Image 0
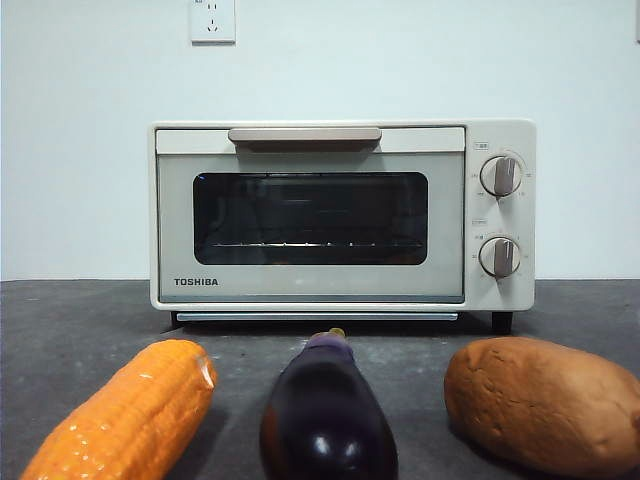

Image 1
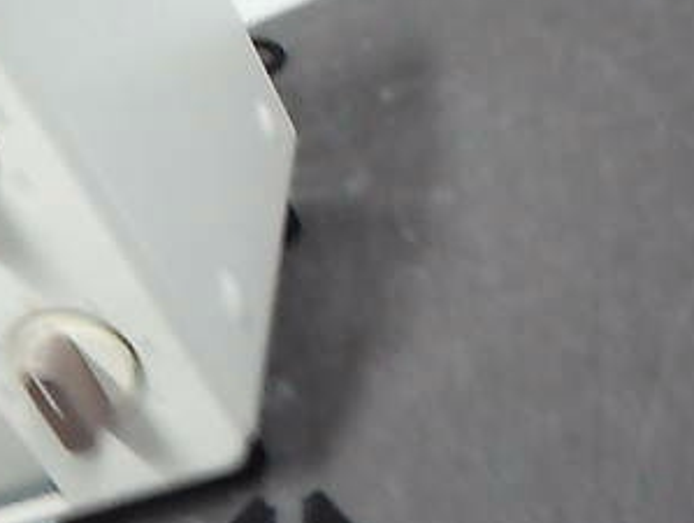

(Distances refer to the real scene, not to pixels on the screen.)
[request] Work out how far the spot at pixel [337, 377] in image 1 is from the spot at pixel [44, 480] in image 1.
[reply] The distance is about 10.7 centimetres.
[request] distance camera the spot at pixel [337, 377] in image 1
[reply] The depth is 37.1 centimetres.
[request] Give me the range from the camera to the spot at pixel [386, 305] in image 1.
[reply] The depth is 39.4 centimetres.
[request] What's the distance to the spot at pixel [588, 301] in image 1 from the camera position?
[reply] 35.2 centimetres or so.
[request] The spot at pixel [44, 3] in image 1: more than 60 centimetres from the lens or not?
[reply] no
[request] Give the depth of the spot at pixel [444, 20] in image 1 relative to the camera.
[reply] Maybe 59.2 centimetres.
